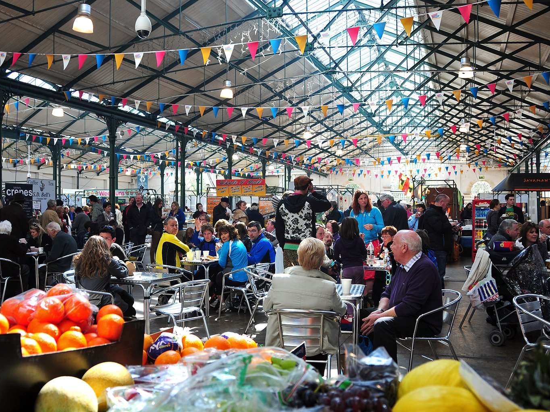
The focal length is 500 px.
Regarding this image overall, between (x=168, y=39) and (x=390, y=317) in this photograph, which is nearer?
(x=390, y=317)

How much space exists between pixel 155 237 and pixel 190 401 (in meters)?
8.78

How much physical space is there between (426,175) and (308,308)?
35899mm

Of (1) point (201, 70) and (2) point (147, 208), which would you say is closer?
(2) point (147, 208)

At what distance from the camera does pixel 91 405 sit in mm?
1193

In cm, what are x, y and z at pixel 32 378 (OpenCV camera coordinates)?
(-60, 43, 123)

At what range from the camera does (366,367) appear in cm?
105

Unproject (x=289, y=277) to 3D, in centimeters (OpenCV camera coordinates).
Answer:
(10, 49, 339)

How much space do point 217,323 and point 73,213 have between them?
13.5 metres

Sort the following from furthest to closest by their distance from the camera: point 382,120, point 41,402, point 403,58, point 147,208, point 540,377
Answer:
point 382,120, point 403,58, point 147,208, point 41,402, point 540,377

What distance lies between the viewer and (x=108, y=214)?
12049 millimetres

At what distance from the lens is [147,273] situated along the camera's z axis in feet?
18.3

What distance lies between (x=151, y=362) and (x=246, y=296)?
4.91 metres

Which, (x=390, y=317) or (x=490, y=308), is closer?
(x=390, y=317)

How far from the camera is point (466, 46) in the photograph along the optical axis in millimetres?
13579

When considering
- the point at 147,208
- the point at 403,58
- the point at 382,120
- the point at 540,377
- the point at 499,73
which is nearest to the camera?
the point at 540,377

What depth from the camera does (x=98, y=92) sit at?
12.6 m

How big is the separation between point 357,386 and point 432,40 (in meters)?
16.8

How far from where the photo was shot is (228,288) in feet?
22.7

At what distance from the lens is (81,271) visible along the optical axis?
4754 mm

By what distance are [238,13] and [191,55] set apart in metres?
1.58

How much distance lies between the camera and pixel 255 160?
1320 inches

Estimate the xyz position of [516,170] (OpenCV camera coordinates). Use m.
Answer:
(16.89, -2.48, 34.83)
